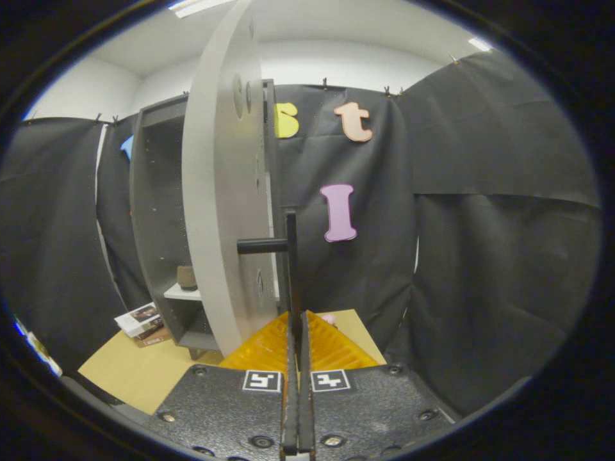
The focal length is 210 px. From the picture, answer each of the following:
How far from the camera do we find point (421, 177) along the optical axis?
0.945 m

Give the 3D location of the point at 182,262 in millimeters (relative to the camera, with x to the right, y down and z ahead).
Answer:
(-440, 129, 628)

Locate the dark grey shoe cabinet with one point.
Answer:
(159,211)

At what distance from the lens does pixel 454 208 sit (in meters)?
0.762

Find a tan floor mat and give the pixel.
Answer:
(134, 372)

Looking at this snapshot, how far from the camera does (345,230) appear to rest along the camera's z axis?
104.9 cm

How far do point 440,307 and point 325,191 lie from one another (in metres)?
0.932

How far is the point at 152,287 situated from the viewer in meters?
0.435

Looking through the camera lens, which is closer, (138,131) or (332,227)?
(138,131)

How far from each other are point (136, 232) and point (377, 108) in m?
1.339

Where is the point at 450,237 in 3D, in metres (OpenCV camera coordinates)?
(0.682, 0.034, 0.805)

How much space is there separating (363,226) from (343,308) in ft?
1.846

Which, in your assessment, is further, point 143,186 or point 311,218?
point 311,218

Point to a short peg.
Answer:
(262, 245)

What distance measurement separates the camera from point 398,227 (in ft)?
3.521

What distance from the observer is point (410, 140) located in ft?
3.127

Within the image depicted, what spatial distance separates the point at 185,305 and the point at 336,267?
0.767 metres

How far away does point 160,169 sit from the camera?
488mm

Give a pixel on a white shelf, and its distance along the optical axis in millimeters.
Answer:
(182, 294), 484 millimeters

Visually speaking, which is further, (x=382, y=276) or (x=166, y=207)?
(x=382, y=276)

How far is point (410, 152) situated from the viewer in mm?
987
